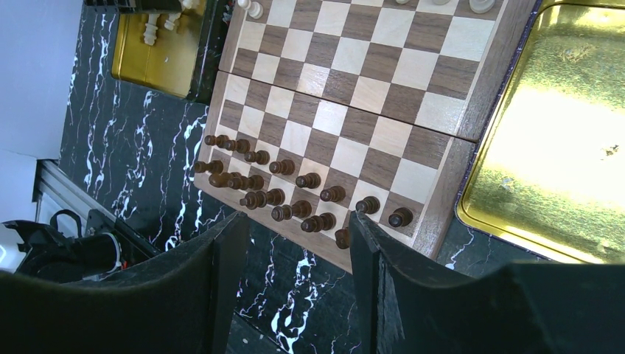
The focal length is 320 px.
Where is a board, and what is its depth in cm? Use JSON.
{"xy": [393, 161], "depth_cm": 27.1}
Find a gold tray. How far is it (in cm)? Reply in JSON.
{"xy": [543, 197], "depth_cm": 23.6}
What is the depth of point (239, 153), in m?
0.356
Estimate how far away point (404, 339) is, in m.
0.063
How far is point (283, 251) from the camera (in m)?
0.362
